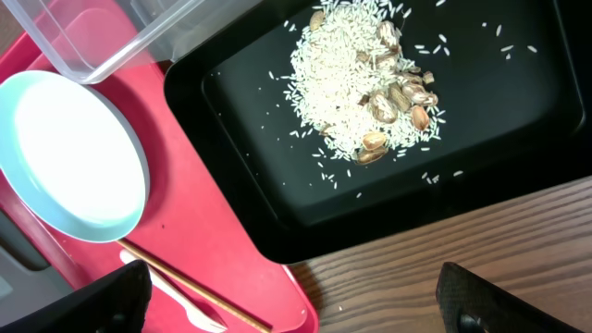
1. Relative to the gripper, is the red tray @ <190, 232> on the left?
Yes.
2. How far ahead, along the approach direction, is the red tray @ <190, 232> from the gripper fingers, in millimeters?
192 millimeters from the fingertips.
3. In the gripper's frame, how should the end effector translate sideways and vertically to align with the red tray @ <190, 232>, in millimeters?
You'd move 112 millimeters to the left and 129 millimeters down.
